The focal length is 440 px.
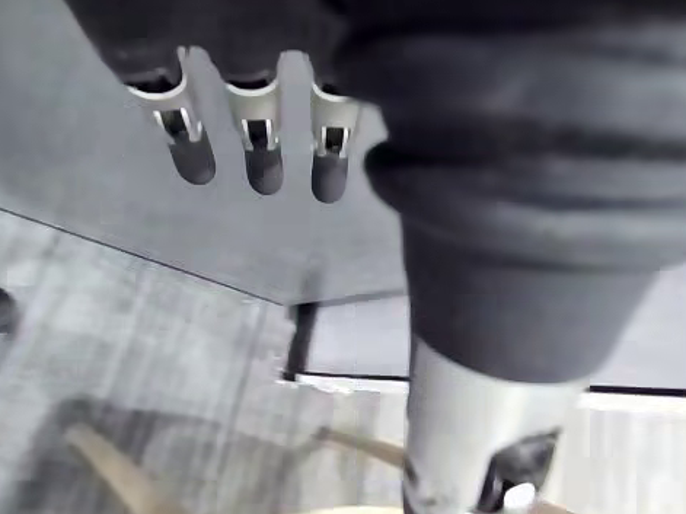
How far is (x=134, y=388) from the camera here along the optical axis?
1.939ft

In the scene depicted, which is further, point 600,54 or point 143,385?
point 143,385

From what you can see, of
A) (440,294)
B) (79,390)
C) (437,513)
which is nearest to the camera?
(440,294)

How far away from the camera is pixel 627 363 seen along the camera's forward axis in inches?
15.48

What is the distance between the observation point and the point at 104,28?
70mm

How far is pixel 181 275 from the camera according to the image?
0.666 metres

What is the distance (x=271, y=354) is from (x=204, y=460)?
19.1cm

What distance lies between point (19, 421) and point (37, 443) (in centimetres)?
3.4

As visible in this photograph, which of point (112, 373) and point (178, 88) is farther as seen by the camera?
point (112, 373)

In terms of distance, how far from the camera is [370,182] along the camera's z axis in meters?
0.069

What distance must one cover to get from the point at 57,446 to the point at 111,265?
0.790 ft

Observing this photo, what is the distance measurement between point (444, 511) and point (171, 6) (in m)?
0.113

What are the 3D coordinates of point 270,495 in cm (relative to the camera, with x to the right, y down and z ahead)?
(-11.8, 38.5, 68.2)

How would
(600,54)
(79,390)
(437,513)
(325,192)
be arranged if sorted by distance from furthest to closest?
(79,390)
(325,192)
(437,513)
(600,54)

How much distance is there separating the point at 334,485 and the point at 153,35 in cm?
81.1

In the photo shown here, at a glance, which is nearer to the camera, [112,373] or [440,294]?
[440,294]

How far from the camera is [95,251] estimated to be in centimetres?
59.2

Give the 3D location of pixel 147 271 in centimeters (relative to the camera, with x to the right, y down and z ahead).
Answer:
(-28.8, 2.2, 63.3)

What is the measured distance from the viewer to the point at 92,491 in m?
0.537

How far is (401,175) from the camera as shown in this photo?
6.2 centimetres

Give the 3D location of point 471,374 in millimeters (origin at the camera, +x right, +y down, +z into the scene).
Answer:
(22, 20, 76)

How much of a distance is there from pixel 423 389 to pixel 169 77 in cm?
8.7

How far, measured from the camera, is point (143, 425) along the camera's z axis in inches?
23.16
